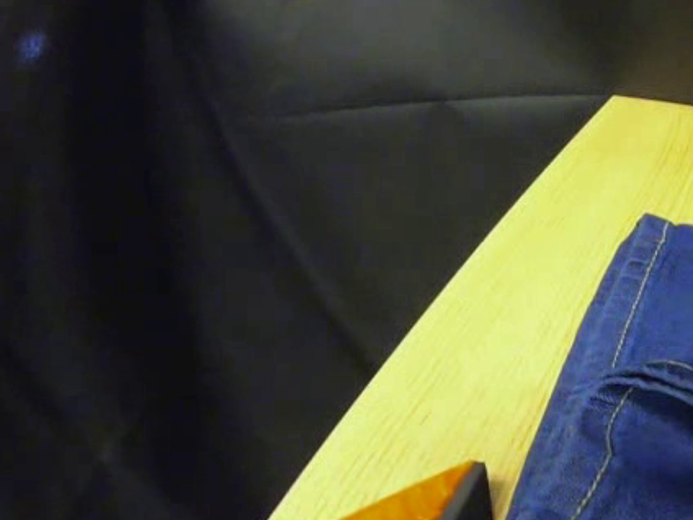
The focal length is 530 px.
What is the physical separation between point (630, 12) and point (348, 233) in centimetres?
35.9

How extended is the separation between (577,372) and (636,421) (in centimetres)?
3.6

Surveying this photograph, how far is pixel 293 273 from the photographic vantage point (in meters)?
0.593

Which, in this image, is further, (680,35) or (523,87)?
(523,87)

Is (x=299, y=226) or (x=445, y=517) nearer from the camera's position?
(x=445, y=517)

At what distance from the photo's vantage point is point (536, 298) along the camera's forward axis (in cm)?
21.3

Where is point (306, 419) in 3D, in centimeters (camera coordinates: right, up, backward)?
(-6.2, -20.7, -60.8)

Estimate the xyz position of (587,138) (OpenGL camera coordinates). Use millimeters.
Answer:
(162, 99, -326)

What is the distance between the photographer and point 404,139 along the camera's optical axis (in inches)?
18.37

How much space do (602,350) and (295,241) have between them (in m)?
0.443

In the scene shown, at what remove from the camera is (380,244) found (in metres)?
0.545

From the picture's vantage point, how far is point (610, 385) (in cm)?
14.3

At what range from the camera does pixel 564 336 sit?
0.189 metres

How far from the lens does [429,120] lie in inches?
17.47

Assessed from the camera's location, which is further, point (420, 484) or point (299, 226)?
point (299, 226)

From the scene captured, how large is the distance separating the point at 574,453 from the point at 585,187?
0.198 metres

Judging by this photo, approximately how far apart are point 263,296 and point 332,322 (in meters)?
0.097

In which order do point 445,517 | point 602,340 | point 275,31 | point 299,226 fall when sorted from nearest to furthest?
point 445,517, point 602,340, point 275,31, point 299,226

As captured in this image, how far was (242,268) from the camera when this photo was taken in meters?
0.563

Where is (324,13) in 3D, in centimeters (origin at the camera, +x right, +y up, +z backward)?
(-4.5, 24.6, -44.0)

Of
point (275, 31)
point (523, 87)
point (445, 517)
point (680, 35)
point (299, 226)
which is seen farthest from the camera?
point (299, 226)

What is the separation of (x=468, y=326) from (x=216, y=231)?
1.277 ft

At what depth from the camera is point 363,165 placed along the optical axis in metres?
0.502
